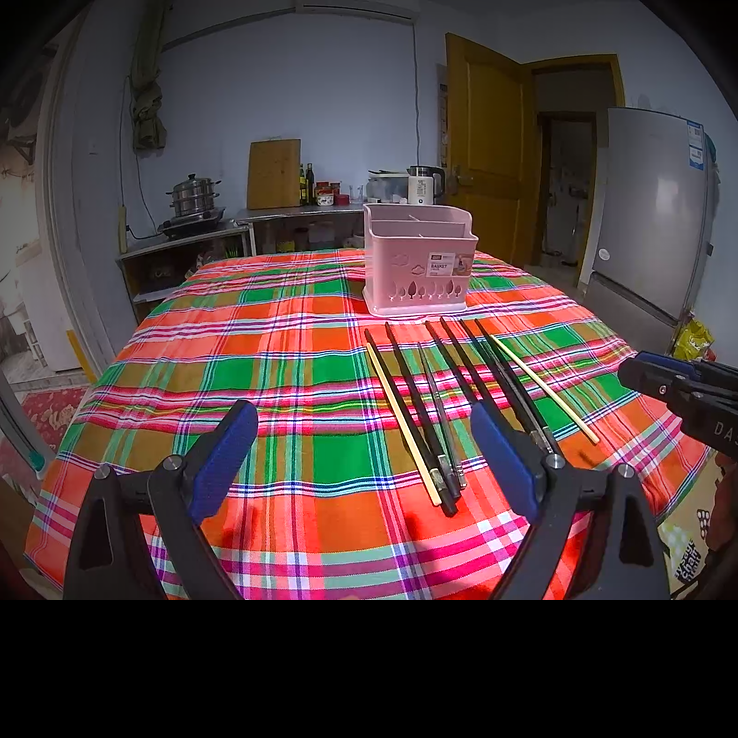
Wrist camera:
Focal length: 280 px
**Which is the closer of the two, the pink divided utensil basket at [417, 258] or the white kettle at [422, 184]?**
The pink divided utensil basket.

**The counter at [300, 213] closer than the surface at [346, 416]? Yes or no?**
No.

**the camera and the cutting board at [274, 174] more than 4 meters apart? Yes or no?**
No.

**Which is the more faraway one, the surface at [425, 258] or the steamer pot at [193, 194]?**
The steamer pot at [193, 194].

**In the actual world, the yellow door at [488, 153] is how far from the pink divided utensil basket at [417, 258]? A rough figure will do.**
~1.7 meters.

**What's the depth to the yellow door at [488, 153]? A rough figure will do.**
~1.5 meters.

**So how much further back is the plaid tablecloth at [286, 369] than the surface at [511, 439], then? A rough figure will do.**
~0.2 meters.

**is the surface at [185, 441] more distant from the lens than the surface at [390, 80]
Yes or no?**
No.

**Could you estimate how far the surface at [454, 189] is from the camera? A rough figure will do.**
~1.6 meters.

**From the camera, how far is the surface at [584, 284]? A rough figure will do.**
~2.4 meters.

